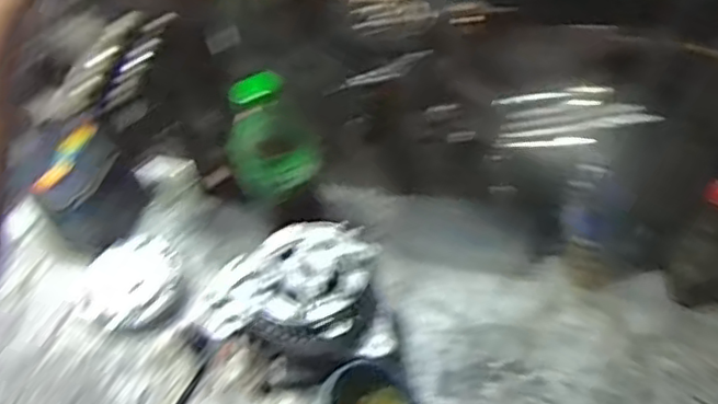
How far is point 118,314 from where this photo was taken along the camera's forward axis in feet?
2.690

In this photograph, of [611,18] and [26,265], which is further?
[26,265]

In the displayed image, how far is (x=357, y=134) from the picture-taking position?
78.0 cm

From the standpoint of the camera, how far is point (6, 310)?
0.848 m

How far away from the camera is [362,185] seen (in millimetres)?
900

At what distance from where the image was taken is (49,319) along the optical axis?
0.837m

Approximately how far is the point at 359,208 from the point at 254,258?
0.202 metres

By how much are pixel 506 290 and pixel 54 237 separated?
554 millimetres

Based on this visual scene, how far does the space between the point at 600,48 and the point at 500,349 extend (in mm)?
339

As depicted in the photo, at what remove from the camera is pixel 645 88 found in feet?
2.208

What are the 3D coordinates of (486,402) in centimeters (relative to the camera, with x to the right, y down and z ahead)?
(13.5, 21.3, 74.6)

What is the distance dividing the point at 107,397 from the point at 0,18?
17.60 inches

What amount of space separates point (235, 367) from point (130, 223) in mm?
239

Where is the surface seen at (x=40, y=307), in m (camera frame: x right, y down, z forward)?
(-0.370, 0.123, 0.848)

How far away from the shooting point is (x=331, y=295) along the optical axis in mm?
688

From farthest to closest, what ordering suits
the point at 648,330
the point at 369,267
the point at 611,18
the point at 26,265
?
the point at 26,265 > the point at 648,330 > the point at 369,267 > the point at 611,18

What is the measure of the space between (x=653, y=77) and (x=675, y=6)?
0.278 ft

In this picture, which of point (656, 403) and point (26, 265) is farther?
point (26, 265)

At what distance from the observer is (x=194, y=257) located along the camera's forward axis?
885 mm

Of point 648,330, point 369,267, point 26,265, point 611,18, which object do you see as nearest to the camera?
point 611,18

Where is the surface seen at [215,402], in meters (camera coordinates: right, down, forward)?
(-0.153, 0.215, 0.768)

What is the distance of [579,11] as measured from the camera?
63.4 centimetres
